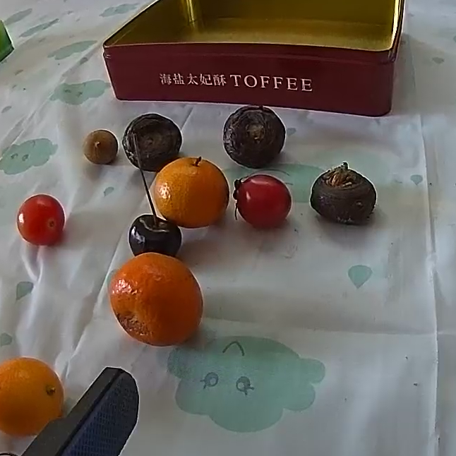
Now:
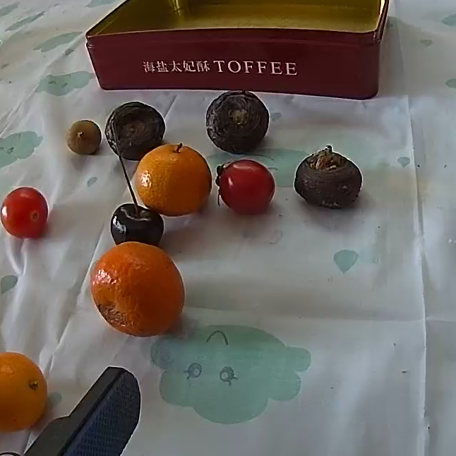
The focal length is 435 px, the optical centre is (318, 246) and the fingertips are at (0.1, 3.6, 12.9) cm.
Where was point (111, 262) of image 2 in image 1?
[131, 273]
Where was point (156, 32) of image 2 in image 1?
[172, 45]
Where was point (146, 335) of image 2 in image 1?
[164, 345]
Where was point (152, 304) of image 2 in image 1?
[171, 315]
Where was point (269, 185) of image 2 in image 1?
[285, 200]
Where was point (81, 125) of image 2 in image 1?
[98, 134]
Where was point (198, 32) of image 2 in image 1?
[214, 46]
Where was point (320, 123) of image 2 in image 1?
[335, 139]
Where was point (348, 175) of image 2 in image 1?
[363, 192]
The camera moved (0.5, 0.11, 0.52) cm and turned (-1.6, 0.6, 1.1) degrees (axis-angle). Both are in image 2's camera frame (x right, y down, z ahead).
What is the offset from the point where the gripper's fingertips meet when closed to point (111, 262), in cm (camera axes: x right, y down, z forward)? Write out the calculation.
Match in image 1: (131, 273)
Lens distortion: too large to triangulate
Depth by eye ~ 16.4 cm
Right of the camera ~ -8.5 cm
Down from the camera ~ 0.7 cm
Offset = (right, down, depth) - fingertips = (-8.5, 0.7, 16.4) - (0.1, 3.6, 12.9) = (-8.6, -2.9, 3.5) cm
If I closed now, would that point be between the fingertips? no
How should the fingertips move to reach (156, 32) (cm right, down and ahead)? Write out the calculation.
Match in image 1: (172, 45)
Lens distortion: too large to triangulate
Depth by eye ~ 26.9 cm
Right of the camera ~ -11.7 cm
Down from the camera ~ -15.4 cm
Offset = (right, down, depth) - fingertips = (-11.7, -15.4, 26.9) - (0.1, 3.6, 12.9) = (-11.8, -19.0, 14.0) cm
If I closed now, would that point be between the fingertips? no
